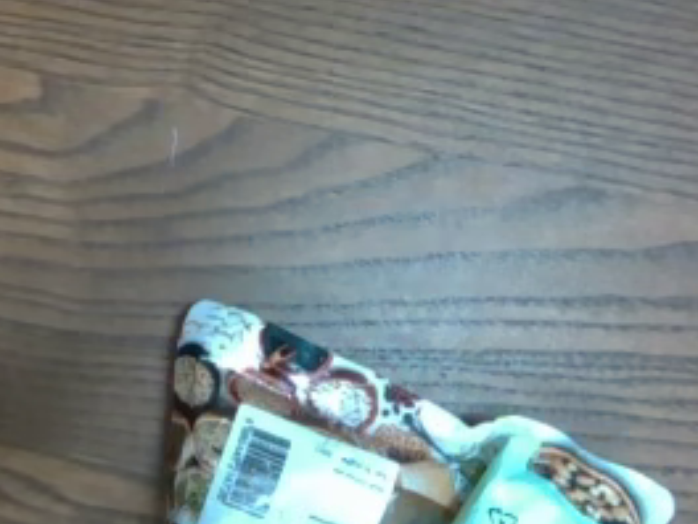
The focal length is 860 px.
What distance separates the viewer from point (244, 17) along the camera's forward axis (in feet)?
0.938

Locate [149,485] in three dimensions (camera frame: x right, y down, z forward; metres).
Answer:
(-0.063, 0.071, 0.264)

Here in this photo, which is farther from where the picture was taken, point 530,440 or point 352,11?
point 352,11

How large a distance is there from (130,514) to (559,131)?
18.5 centimetres

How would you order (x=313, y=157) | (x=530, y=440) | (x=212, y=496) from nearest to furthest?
1. (x=212, y=496)
2. (x=530, y=440)
3. (x=313, y=157)

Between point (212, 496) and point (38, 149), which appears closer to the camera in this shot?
point (212, 496)

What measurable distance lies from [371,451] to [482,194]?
93mm

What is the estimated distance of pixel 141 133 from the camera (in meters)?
0.276

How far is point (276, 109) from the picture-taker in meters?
0.284

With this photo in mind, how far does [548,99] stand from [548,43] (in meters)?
0.018

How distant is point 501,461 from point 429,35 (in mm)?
138

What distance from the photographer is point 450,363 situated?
284 mm

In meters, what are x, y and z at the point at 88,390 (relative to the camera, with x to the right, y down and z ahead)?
(-0.083, 0.041, 0.264)

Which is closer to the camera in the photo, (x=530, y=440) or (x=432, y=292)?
(x=530, y=440)

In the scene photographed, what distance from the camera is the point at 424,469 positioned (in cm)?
25.3

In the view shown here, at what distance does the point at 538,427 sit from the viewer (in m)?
0.266

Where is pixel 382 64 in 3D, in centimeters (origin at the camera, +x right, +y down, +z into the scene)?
(0.9, -6.4, 29.1)

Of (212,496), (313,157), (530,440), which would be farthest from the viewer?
(313,157)

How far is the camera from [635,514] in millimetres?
260

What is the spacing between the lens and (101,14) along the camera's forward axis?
10.96 inches

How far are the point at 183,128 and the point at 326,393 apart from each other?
0.320 feet

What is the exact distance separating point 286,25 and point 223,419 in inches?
5.19

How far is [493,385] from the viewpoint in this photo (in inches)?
11.22
